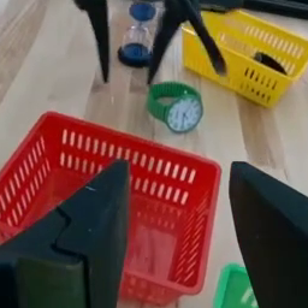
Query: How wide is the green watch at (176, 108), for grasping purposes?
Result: 5.9 cm
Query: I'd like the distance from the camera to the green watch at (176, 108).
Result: 40.3 cm
